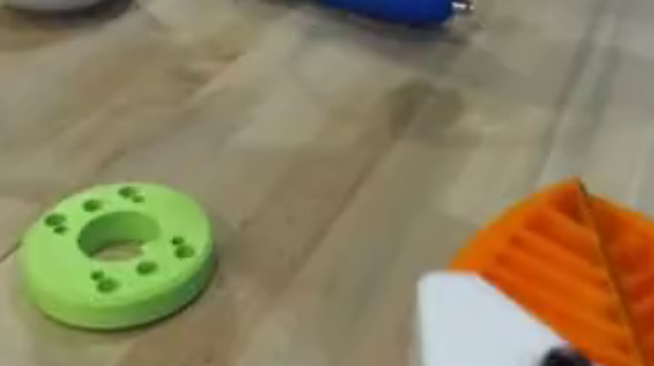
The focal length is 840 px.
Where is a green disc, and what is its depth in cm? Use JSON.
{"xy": [116, 247], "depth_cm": 41.9}
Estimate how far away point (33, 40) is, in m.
0.597
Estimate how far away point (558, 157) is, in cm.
51.1
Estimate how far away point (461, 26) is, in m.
0.650
